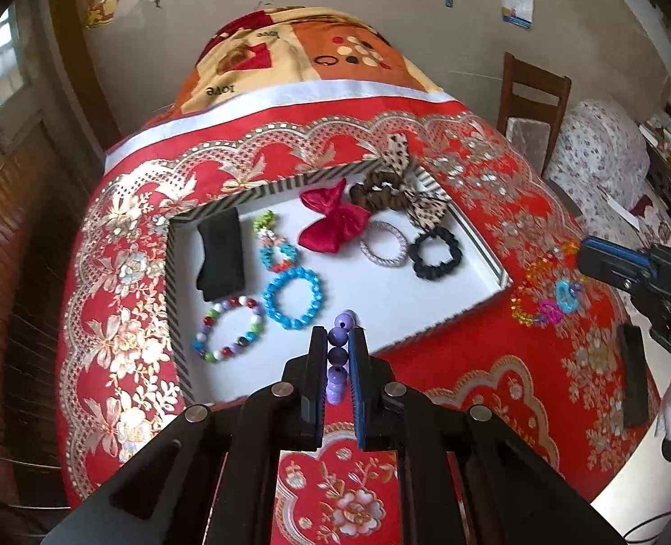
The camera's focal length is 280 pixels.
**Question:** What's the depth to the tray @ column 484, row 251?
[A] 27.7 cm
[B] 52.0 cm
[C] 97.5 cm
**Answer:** A

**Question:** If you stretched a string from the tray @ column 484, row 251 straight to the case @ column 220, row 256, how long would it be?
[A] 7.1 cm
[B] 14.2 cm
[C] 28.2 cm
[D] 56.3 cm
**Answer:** C

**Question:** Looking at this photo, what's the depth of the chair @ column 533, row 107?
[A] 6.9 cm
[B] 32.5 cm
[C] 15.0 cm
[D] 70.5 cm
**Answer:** D

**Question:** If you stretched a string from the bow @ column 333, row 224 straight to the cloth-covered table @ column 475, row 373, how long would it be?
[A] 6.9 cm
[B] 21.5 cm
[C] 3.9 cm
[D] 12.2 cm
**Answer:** B

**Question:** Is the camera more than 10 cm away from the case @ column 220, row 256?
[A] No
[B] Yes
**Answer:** B

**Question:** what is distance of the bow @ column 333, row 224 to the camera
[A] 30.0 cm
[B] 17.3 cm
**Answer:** A

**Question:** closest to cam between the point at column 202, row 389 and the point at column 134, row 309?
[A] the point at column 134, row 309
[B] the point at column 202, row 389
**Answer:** B

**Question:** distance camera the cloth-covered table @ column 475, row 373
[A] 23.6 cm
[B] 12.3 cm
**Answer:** A

